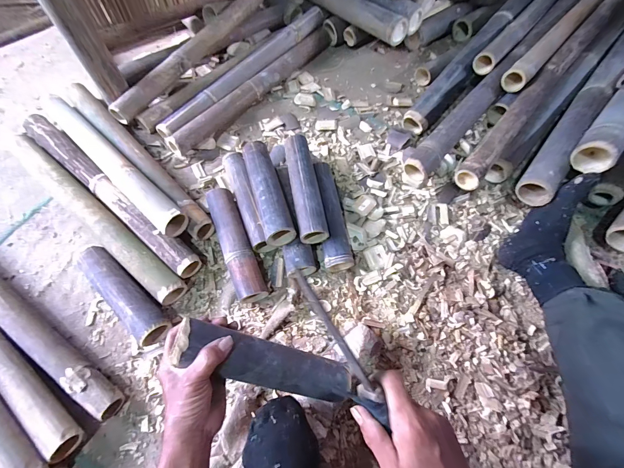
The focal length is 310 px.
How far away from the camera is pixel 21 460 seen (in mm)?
441

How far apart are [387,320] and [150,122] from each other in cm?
76.6

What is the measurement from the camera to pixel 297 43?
965 mm

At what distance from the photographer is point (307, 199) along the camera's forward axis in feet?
2.051

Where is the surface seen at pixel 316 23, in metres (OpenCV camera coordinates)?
(0.014, -0.680, 0.987)

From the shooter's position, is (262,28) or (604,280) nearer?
(604,280)

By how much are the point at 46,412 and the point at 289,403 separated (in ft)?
1.267

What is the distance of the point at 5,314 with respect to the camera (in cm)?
57.2

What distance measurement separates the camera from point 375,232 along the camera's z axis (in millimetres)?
698

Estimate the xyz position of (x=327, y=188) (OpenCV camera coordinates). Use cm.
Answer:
(3.5, -10.2, 68.5)

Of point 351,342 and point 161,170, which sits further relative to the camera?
point 161,170

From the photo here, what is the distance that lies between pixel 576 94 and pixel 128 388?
3.985 feet

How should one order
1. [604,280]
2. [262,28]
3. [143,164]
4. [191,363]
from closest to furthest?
[191,363] < [604,280] < [143,164] < [262,28]

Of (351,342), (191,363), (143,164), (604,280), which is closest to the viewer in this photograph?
(191,363)

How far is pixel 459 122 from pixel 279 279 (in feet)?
1.778

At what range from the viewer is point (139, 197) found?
63.5cm

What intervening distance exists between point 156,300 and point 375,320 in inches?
17.06

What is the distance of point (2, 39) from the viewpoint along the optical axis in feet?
4.510

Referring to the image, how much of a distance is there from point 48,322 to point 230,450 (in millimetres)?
430

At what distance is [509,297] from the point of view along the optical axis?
641 millimetres

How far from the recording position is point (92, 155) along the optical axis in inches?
28.56

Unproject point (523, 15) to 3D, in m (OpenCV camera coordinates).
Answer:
(0.645, -0.664, 0.929)

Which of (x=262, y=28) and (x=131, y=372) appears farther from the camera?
(x=262, y=28)
